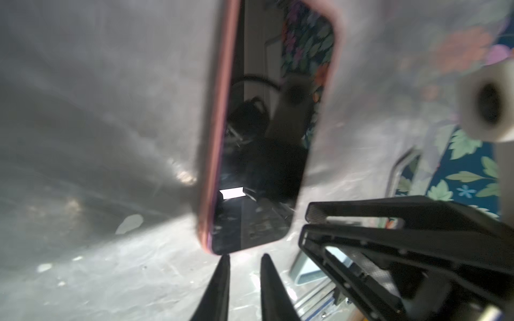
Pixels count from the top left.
[INFO] tool tip to the phone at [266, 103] (centimetres): 8.6
